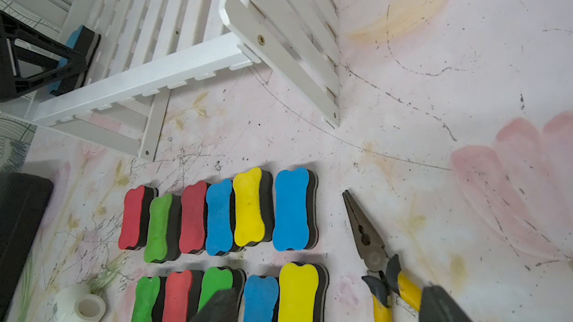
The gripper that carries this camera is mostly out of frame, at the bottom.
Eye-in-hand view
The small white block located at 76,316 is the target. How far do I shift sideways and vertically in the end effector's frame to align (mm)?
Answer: It's 284 mm to the left and 247 mm down in the gripper's frame.
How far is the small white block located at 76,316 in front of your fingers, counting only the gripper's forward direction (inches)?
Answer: 6.3 in forward.
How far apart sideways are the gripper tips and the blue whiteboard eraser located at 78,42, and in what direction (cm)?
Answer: Around 25.3 cm to the left.
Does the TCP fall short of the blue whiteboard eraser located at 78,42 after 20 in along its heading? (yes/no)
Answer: no
